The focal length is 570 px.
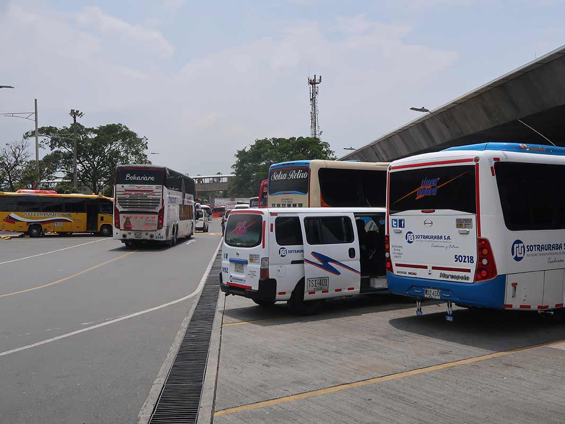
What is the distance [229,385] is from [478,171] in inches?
200

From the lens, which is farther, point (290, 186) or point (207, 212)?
point (207, 212)

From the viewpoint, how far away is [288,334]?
30.5ft

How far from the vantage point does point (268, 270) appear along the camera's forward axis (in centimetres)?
1053

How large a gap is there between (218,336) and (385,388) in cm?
348

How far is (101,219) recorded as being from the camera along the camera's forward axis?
132 ft

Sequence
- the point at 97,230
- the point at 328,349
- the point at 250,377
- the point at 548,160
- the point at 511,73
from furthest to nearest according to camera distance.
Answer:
the point at 97,230 → the point at 511,73 → the point at 548,160 → the point at 328,349 → the point at 250,377

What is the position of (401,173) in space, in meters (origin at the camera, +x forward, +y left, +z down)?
(10.27, -2.13, -0.69)

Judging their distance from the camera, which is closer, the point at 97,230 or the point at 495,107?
the point at 495,107

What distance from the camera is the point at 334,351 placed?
8048 mm

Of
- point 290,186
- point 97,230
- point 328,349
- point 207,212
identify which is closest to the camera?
point 328,349

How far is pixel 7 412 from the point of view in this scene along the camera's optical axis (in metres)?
5.67

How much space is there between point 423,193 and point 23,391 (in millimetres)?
6729

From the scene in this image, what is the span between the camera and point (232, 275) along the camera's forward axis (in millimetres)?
11216

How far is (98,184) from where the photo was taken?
70.1 m

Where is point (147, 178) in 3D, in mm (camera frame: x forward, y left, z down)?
(28283, 6722, -1646)

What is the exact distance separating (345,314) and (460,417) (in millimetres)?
5798

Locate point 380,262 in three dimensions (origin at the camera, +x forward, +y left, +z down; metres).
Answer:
(12.82, -2.21, 1.12)

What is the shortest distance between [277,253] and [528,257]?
169 inches

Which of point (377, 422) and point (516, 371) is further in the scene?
point (516, 371)

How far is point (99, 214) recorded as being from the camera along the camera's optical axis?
1584 inches

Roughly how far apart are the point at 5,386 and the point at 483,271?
6745 millimetres

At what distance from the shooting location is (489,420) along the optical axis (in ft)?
17.5
